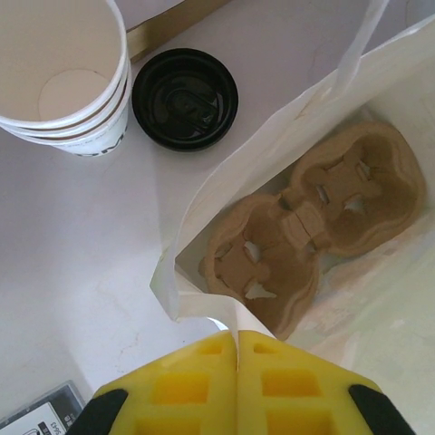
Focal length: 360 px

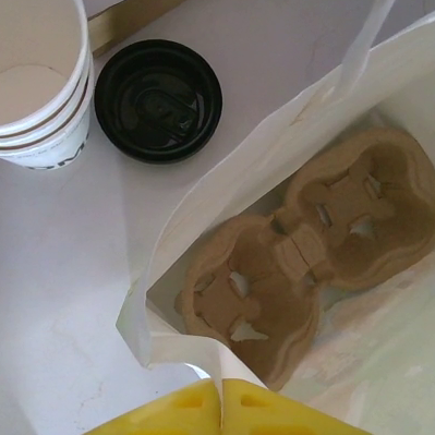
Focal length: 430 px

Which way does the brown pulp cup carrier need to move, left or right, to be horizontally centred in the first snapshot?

left

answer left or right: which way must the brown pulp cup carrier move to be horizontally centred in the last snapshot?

left

